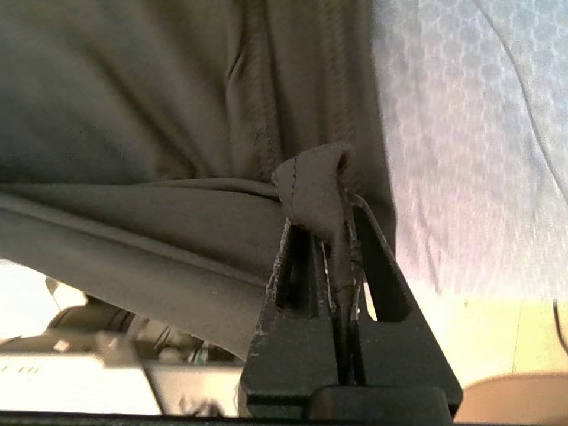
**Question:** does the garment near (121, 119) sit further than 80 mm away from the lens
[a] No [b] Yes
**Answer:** b

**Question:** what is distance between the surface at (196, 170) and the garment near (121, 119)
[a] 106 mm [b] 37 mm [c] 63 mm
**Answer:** b

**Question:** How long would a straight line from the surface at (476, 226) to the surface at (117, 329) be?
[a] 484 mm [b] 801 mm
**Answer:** a

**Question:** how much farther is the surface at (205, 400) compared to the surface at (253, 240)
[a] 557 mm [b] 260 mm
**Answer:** b

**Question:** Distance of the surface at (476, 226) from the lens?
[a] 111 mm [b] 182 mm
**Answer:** b

